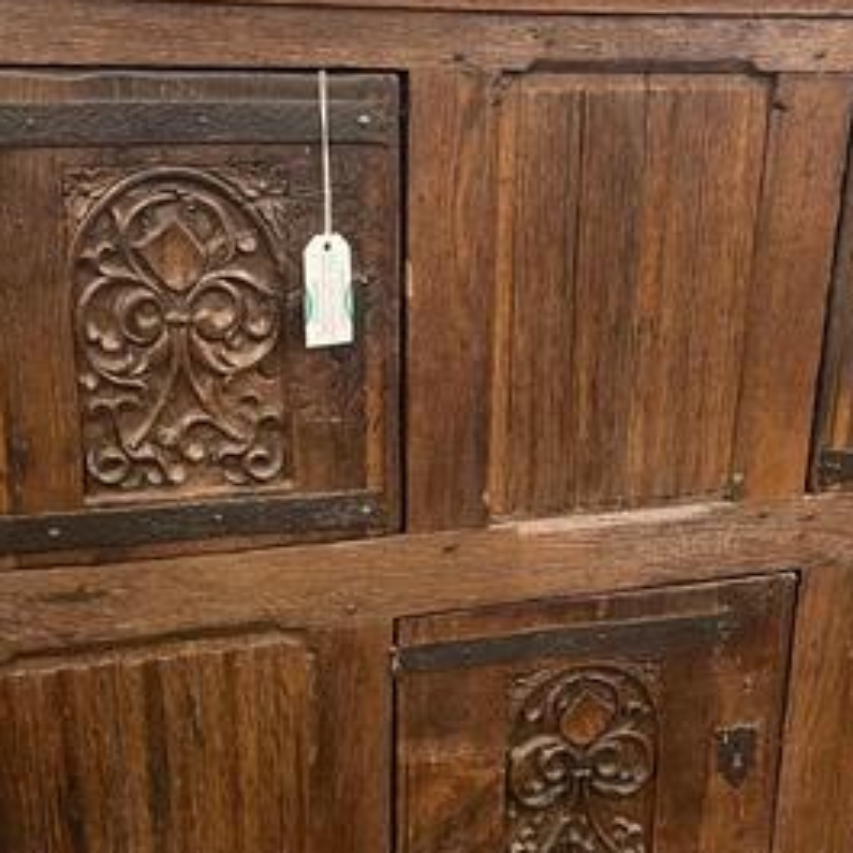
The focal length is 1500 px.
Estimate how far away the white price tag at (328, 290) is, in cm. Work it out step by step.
Endpoints: (327, 231), (329, 348)
True span ~ 10.9 cm
Span in pixels = sqrt((329 - 327)**2 + (348 - 231)**2) = 117 px
Distance = focal length * true span / span in pixels = 1500 * 10.9 / 117 = 139.7 cm
